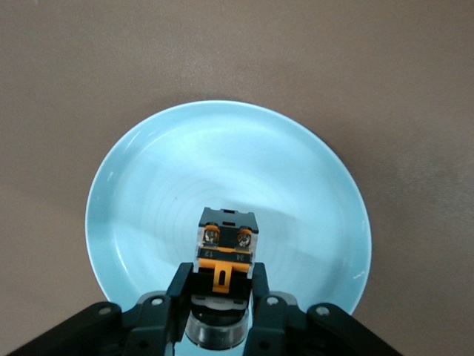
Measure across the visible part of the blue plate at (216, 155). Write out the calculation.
Physical size ≈ 17.5 cm
Edge pixels: (87, 204), (364, 207)
Size in pixels = √((364 - 87)² + (207 - 204)²) = 277 px
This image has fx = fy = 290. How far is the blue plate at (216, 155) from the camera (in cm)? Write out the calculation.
Depth = focal length × physical size / size in pixels = 290 × 17.5 / 277 = 18.3 cm
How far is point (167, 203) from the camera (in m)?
0.195
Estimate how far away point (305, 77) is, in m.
0.173
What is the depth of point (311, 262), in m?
0.187
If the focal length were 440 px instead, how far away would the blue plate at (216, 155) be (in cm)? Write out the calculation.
Depth = focal length × physical size / size in pixels = 440 × 17.5 / 277 = 27.8 cm
